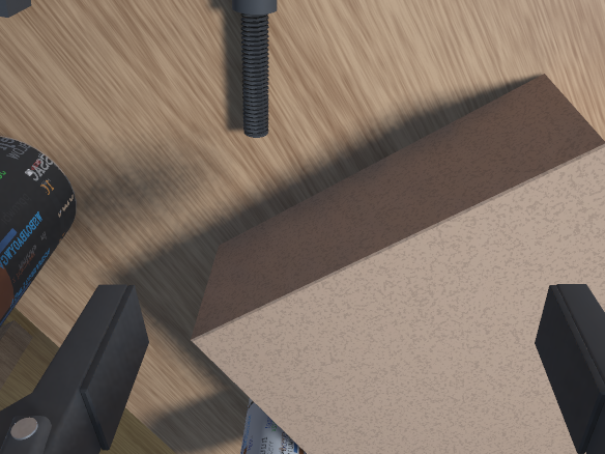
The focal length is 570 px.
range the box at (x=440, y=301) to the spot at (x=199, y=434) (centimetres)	25
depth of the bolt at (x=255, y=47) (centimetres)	24
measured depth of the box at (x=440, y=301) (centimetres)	24
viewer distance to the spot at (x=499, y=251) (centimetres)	22
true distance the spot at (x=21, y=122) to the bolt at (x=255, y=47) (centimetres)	13
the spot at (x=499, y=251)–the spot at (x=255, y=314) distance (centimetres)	10
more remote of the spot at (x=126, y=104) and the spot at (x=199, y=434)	spot at (x=199, y=434)
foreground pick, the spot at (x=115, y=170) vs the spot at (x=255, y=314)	spot at (x=255, y=314)
